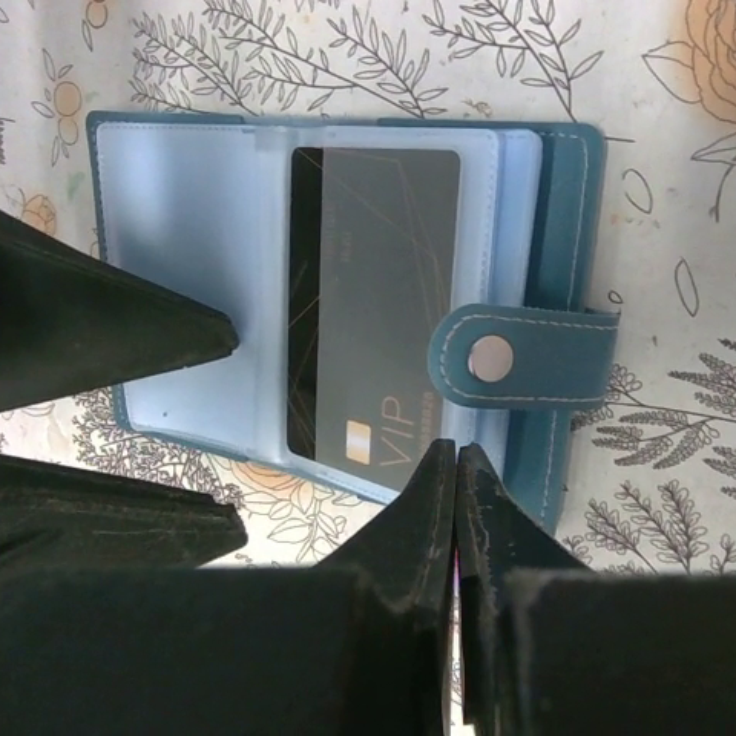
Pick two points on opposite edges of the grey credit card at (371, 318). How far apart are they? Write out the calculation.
Real size ≈ 8.5 cm
Edges: (367, 479), (376, 148)
Apparent size = √((376 − 367)² + (479 − 148)²) = 331 px
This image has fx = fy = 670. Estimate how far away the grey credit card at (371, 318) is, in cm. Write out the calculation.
Depth = focal length × real size / apparent size = 670 × 8.5 / 331 = 17.2 cm
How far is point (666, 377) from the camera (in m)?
0.156
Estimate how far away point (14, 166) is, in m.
0.232
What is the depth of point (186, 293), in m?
0.199
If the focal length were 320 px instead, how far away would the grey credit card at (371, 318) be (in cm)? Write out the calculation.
Depth = focal length × real size / apparent size = 320 × 8.5 / 331 = 8.2 cm
